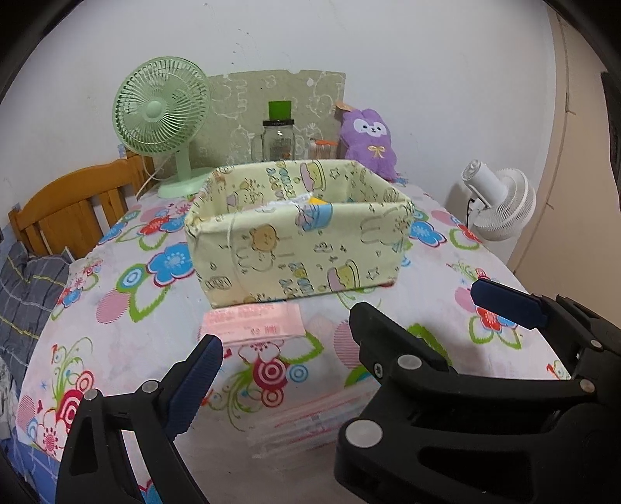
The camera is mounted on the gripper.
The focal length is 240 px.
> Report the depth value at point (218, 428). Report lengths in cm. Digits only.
13.5
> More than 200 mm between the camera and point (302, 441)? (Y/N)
N.
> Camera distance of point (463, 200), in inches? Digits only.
31.2
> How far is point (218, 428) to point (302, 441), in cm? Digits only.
6.1
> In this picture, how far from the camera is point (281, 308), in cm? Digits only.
21.6
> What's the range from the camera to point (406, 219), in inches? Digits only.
7.8
